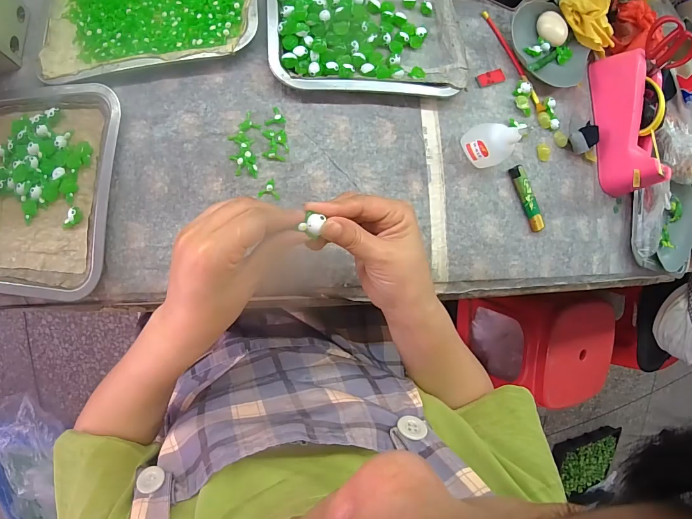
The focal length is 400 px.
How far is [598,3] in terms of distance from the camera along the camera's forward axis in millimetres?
380

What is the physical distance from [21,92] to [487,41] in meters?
0.540

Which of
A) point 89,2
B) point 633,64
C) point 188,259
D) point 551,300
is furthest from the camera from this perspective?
point 551,300

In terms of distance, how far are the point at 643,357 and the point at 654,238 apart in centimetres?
68.4

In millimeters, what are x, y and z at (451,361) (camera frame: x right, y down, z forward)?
(98, 92, 345)

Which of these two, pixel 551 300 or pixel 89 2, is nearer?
pixel 89 2

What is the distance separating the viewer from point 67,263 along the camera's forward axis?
30.9 centimetres

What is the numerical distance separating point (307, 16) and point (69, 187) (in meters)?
0.287

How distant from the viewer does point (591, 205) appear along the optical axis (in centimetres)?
46.3

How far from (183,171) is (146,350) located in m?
0.171

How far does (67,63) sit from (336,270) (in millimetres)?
359

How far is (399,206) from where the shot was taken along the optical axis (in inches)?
11.50

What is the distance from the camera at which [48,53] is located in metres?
0.277

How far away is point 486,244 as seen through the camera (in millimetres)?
424

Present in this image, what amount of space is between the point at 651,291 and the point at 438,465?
1.015 metres

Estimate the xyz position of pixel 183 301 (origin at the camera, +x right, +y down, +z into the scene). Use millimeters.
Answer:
(-105, 27, 241)

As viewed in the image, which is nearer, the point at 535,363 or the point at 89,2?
the point at 89,2

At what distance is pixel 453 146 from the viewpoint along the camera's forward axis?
409mm

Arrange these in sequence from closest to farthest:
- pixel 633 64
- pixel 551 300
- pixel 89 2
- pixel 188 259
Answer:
pixel 188 259 → pixel 89 2 → pixel 633 64 → pixel 551 300

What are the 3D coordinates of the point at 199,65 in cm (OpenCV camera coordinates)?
(-13.9, -19.3, 33.5)

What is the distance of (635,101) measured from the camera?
396 mm

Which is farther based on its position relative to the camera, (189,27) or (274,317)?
(274,317)

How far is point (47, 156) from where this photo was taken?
0.289 metres
